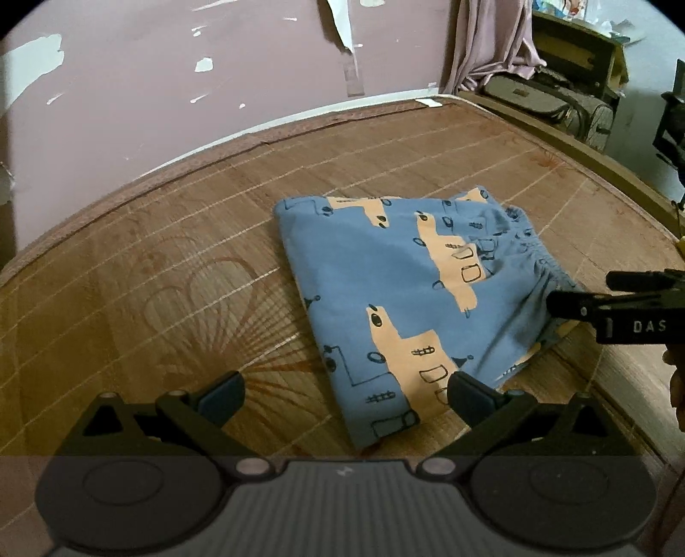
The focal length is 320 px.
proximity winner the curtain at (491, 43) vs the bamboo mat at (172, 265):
the bamboo mat
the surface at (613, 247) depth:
287 mm
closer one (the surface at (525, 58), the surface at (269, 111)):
the surface at (269, 111)
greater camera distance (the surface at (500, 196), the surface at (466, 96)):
the surface at (466, 96)
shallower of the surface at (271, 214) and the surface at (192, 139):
the surface at (271, 214)
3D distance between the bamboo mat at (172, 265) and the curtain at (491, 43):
833 mm
